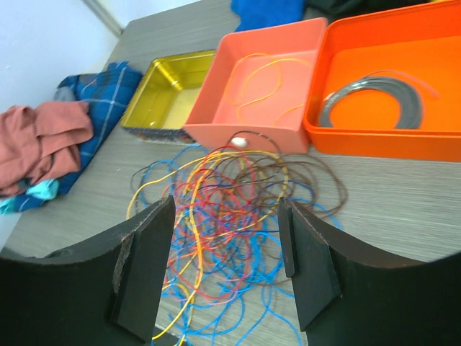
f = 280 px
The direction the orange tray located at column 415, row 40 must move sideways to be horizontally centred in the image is left.
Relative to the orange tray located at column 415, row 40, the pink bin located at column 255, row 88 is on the left in the image.
